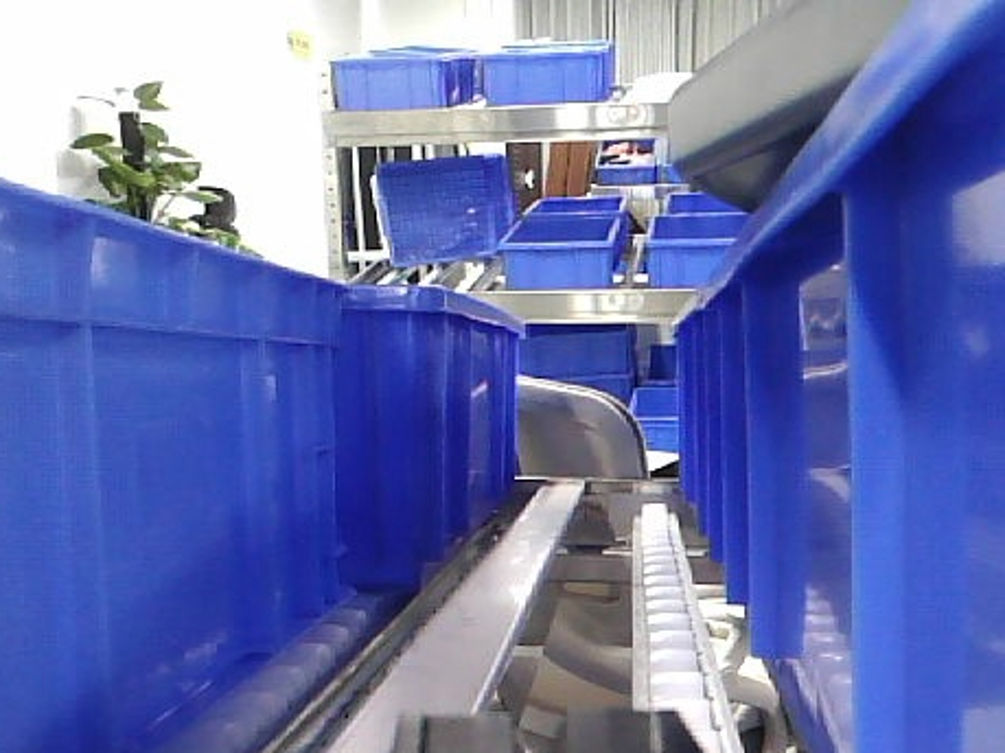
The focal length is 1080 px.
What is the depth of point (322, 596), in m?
0.527
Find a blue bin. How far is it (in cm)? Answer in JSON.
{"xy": [428, 366], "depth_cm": 64.6}
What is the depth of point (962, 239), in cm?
17.4
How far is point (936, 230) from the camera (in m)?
0.185
